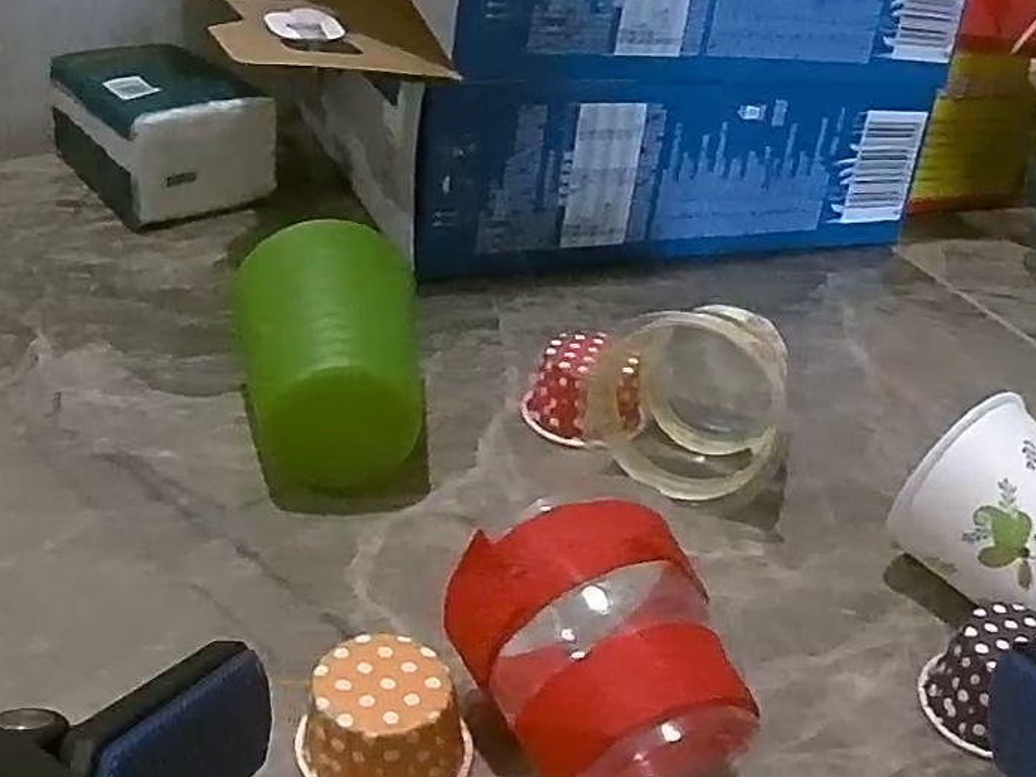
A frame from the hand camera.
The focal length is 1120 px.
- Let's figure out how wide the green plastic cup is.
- 2.4 inches.
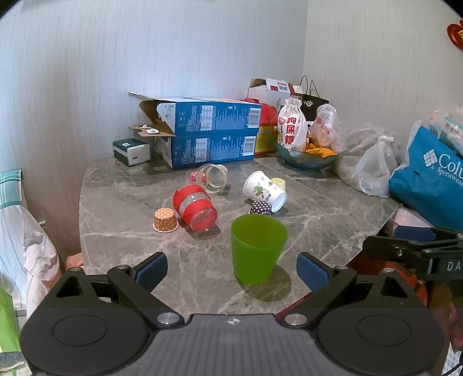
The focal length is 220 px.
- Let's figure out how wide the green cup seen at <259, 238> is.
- 2.5 inches.
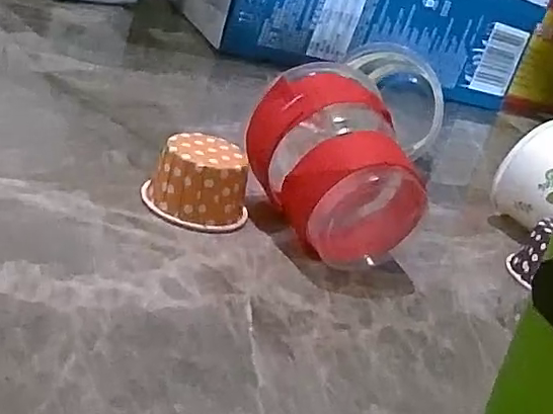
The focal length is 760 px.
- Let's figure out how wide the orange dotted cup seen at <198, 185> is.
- 1.6 inches.
